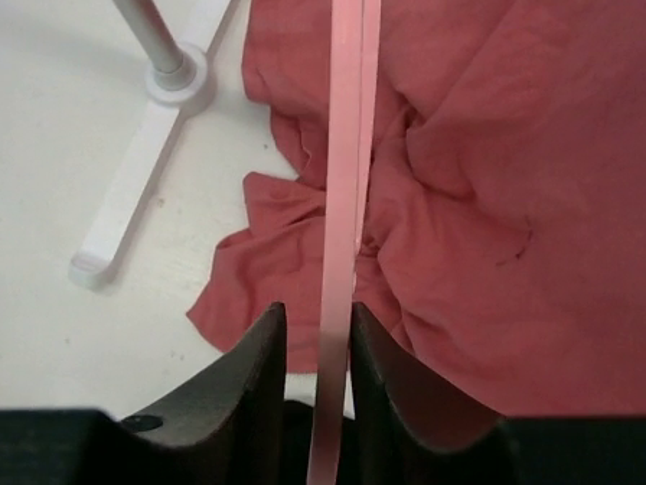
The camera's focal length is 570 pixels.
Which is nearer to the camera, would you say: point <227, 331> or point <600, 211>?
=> point <600, 211>
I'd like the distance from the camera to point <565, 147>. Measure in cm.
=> 30.7
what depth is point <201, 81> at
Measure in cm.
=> 46.5
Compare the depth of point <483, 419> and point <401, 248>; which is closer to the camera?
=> point <483, 419>
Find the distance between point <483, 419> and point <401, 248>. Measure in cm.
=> 31.4
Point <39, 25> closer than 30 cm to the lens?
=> No.
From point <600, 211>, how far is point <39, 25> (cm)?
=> 50.3
